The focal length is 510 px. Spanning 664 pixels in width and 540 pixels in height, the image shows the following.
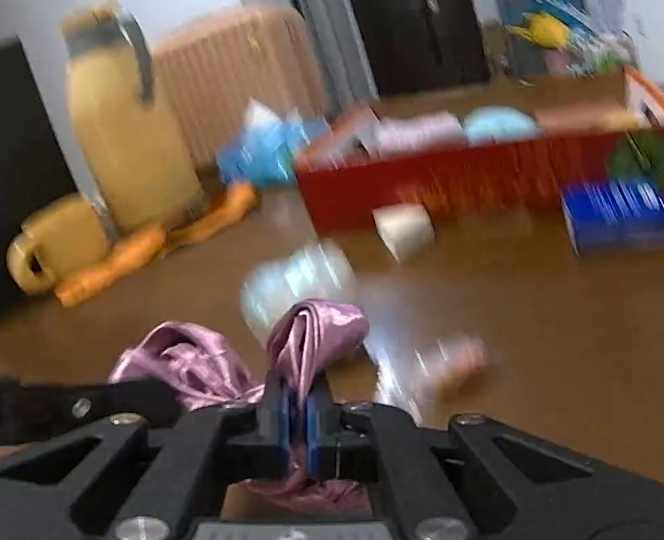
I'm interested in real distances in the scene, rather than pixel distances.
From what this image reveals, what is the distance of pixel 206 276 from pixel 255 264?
4.9cm

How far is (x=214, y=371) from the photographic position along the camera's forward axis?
0.147 metres

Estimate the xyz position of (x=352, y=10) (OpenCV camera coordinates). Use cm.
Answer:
(23.2, -251.1, 450.7)

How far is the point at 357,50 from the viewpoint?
4601 millimetres

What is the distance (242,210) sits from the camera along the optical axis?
1.924ft

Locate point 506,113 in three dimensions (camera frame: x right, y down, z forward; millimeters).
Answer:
(193, -169, 517)

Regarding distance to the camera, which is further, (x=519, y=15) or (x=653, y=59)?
(x=519, y=15)

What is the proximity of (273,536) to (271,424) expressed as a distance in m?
0.040

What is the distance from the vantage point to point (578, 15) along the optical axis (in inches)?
81.55

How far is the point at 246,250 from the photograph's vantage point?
1.583ft

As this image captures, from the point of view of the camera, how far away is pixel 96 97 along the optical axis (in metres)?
0.582

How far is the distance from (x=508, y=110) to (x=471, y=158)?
205 millimetres

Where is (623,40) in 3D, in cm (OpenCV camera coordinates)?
(122.3, -93.3, 170.4)

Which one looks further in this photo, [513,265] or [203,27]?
[203,27]

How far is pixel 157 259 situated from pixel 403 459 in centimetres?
50.6

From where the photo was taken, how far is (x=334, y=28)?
4128 mm

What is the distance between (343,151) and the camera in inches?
20.22

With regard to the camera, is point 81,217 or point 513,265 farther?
point 81,217

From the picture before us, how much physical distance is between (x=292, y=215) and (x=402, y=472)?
0.476m

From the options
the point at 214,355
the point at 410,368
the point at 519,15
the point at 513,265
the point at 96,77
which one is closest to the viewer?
the point at 214,355

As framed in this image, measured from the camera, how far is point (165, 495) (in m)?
0.065

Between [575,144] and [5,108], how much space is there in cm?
65.9

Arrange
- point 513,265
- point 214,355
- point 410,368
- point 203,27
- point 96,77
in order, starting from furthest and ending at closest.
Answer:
point 203,27 → point 96,77 → point 513,265 → point 410,368 → point 214,355
